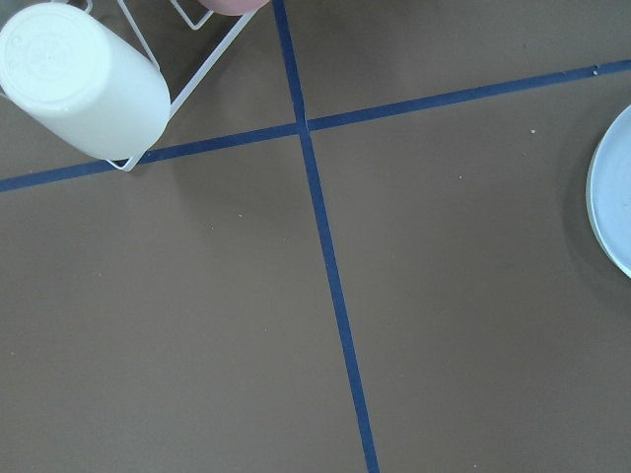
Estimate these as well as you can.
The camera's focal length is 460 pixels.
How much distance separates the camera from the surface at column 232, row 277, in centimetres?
38.4 centimetres
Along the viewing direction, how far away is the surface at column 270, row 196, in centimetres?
38.6 centimetres
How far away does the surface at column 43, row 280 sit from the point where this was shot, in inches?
14.9 inches
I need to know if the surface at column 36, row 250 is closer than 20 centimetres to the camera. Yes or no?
no
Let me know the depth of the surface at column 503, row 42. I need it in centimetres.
39.3 centimetres
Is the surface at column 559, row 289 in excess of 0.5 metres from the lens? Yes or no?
no
